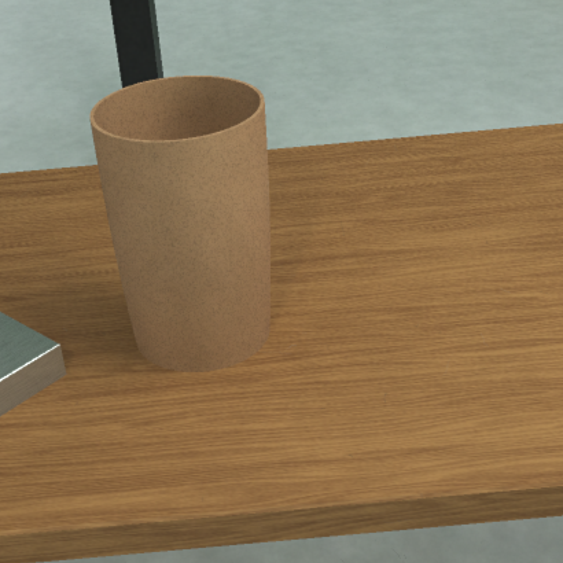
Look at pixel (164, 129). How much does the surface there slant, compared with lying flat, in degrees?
89
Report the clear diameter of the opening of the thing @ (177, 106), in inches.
5
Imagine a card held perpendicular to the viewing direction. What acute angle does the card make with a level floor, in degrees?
58
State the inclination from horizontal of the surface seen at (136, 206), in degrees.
89
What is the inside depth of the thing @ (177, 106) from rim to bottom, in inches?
7
